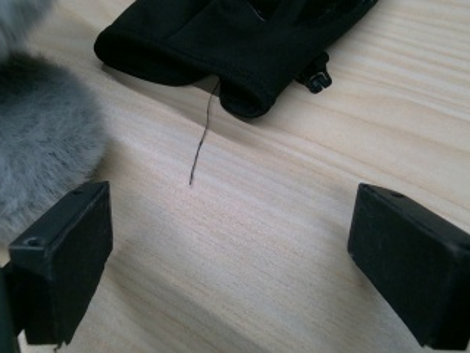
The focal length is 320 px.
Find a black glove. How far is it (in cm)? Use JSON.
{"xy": [253, 41], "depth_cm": 13.2}
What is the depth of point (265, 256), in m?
0.105
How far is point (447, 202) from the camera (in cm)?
11.2
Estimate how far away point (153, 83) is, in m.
0.145
